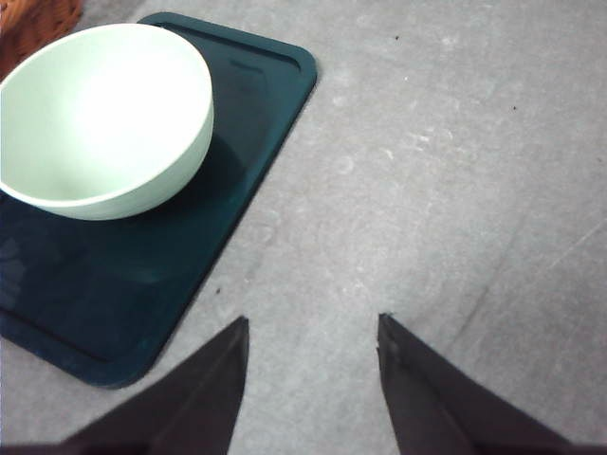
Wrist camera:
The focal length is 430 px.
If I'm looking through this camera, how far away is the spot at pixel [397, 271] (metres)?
0.256
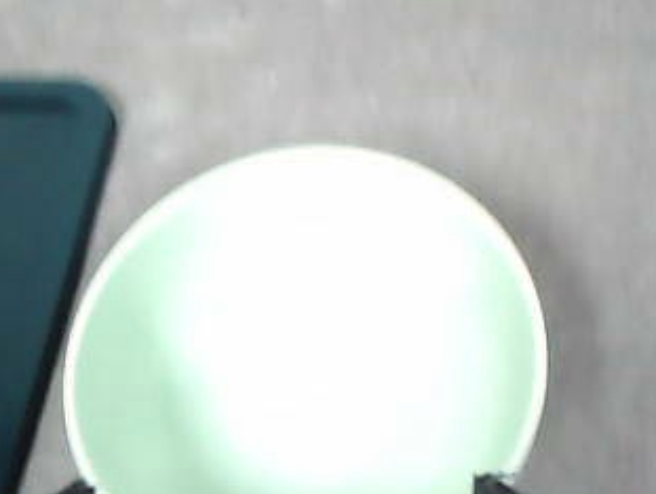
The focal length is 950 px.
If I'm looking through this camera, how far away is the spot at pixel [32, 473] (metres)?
0.317
